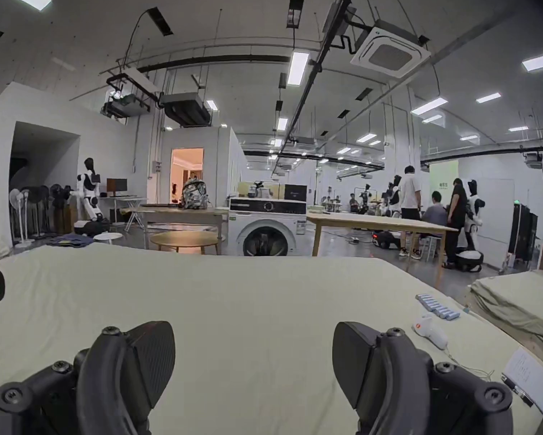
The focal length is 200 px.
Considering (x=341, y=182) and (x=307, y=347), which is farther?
(x=341, y=182)

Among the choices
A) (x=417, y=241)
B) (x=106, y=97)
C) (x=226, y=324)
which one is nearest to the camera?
(x=226, y=324)

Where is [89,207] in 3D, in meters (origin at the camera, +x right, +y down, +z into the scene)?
(-3.353, -0.258, 2.791)

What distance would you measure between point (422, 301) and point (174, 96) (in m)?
6.205

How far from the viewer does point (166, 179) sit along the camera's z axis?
6201mm

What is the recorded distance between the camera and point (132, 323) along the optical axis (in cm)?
37.2

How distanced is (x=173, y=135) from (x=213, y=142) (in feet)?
4.826

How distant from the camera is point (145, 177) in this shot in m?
5.393

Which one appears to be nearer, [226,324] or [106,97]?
[226,324]

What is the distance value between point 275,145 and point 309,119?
208.4 centimetres

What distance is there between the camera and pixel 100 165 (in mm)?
4096

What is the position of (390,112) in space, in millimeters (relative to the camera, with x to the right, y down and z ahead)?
(4112, -3602, 5718)

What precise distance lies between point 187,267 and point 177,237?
3.984ft

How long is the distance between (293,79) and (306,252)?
12.924 ft

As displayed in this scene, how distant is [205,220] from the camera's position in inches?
64.38

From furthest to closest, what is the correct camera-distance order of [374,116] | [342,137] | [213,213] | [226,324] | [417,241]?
[342,137]
[374,116]
[417,241]
[213,213]
[226,324]

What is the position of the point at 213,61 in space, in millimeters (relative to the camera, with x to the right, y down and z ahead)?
(-1100, -3251, 3333)

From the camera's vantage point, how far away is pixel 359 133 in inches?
317.73

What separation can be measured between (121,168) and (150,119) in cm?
182.1

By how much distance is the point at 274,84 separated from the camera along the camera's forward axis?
6.812 m

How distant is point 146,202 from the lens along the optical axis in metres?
5.463

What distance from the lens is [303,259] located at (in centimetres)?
103.1
